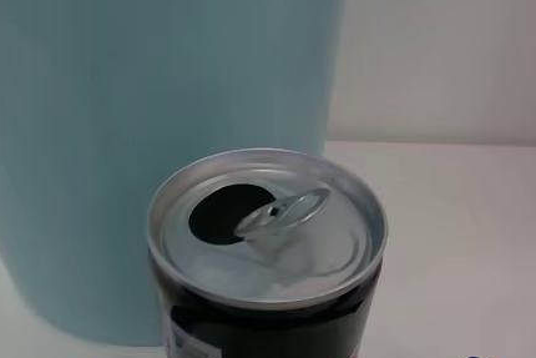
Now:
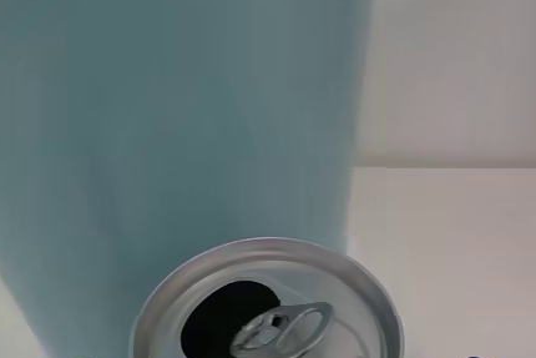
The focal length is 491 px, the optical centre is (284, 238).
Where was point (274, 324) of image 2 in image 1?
[273, 214]
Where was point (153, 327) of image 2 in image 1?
[164, 214]
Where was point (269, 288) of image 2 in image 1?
[266, 189]
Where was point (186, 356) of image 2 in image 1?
[194, 235]
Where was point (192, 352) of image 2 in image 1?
[200, 234]
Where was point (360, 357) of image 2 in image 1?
[349, 239]
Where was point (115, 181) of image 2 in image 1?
[121, 99]
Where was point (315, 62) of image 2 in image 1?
[306, 2]
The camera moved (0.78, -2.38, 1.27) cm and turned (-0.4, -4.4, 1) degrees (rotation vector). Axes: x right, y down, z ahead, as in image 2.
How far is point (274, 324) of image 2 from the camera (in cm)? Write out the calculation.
Same point in image 1: (273, 214)
Lens distortion: small
Corrected for the turn = (273, 214) rotated by (0.4, 4.4, -1) degrees = (310, 210)
Parallax in y = 210 - 324 = -114 px
Pixels from centre = 210 - 238 = -28 px
Depth = (focal length · move down - pixels from centre · move ahead) / parallax = (491 · (-2.38) - (-28) · 1.27) / (-114) = (-1168.58 - (-35.56)) / (-114) = -1133.02 / (-114) = 9.9 cm
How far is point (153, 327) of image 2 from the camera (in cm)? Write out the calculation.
Same point in image 1: (164, 214)
Lens distortion: small
Corrected for the turn = (164, 214) rotated by (0.4, 4.4, -1) degrees = (203, 213)
Parallax in y = 213 - 327 = -114 px
Pixels from centre = 213 - 238 = -25 px
Depth = (focal length · move down - pixels from centre · move ahead) / parallax = (491 · (-2.38) - (-25) · 1.27) / (-114) = (-1168.58 - (-31.75)) / (-114) = -1136.83 / (-114) = 10.0 cm
